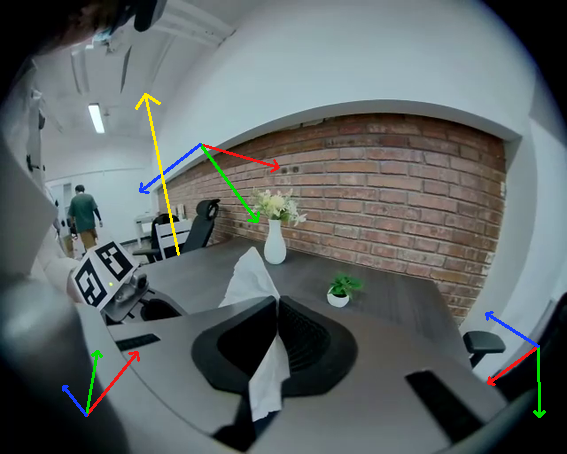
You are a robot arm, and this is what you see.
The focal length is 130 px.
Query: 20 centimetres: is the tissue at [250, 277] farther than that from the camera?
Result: no
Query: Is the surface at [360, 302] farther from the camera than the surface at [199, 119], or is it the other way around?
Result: surface at [199, 119]
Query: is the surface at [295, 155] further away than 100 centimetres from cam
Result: no
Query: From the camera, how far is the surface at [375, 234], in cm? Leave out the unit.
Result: 51.9
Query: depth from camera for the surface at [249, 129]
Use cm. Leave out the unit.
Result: 61.8
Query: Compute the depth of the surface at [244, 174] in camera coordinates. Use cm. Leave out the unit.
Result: 88.6
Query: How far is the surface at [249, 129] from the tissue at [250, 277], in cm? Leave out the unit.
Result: 79.2
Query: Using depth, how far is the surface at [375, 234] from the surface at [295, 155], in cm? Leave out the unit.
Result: 55.4
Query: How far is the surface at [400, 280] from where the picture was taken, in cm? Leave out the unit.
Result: 42.4
